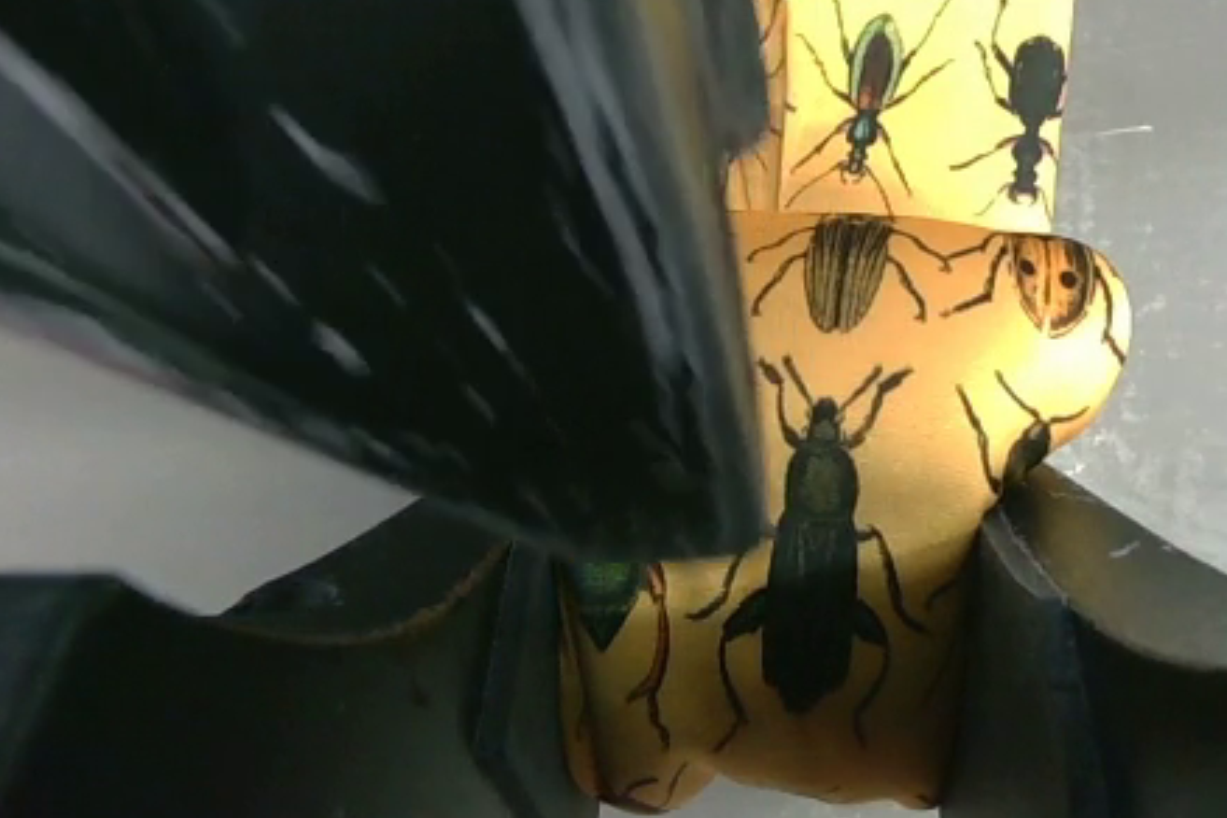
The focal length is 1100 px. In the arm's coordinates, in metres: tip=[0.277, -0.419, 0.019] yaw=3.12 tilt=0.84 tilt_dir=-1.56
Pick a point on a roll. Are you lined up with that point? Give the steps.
Roll: pixel (917, 334)
Where the gripper would land, going straight down: (769, 391)
Gap right in the image ≈ 0.016 m
Gap up in the image ≈ 0.013 m
Image right, in the arm's axes = (cos(yaw), sin(yaw)) = (cos(3.12), sin(3.12)) = (-1.000, 0.022)
Image up, in the arm's axes = (-sin(yaw), cos(yaw)) = (-0.022, -1.000)
Move = gap right × image right + gap up × image up = 0.016 × (-1.000, 0.022) + 0.013 × (-0.022, -1.000) = (-0.016, -0.013) m
New position = tip + move = (0.277, -0.419) + (-0.016, -0.013) = (0.261, -0.432) m
Length of the move = √((-0.016)² + (-0.013)²) = 0.021 m
Lined up (within 0.02 m)? 0.021 ≥ 0.02, so no
